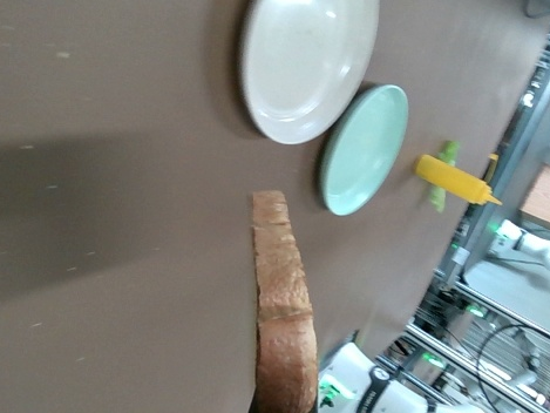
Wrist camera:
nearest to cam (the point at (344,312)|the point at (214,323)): the point at (214,323)
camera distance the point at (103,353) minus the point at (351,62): -8 cm
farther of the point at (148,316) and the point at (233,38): the point at (148,316)
